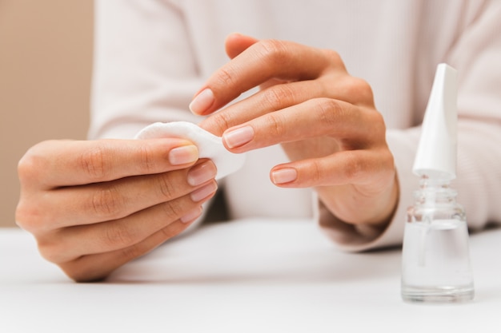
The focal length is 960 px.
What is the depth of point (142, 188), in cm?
45.2
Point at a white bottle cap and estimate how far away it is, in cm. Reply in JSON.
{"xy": [439, 128], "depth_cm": 39.1}
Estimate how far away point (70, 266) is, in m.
0.490
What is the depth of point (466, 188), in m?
0.596
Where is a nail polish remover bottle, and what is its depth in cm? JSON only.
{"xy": [437, 208], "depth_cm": 40.6}
